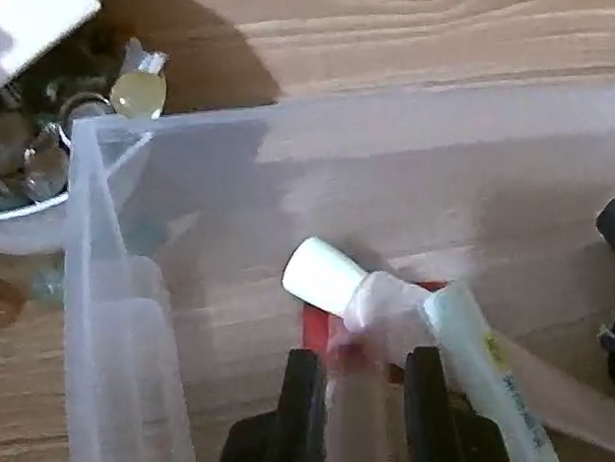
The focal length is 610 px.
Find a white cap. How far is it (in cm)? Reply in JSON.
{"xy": [318, 274], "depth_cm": 19.8}
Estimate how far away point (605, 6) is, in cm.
32.9
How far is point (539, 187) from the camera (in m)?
0.232
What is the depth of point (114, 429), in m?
0.109
